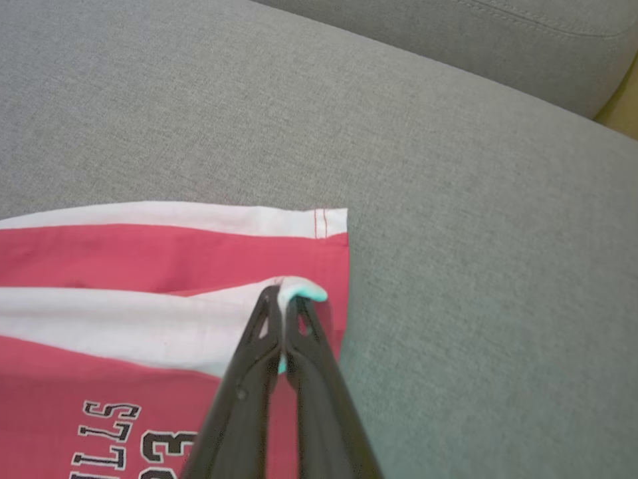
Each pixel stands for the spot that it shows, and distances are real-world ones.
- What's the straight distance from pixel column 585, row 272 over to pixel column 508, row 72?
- 22.5 cm
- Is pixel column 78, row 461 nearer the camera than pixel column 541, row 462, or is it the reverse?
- pixel column 78, row 461
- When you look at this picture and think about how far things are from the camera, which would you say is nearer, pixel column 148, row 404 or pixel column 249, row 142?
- pixel column 148, row 404
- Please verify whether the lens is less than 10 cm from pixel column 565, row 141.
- no
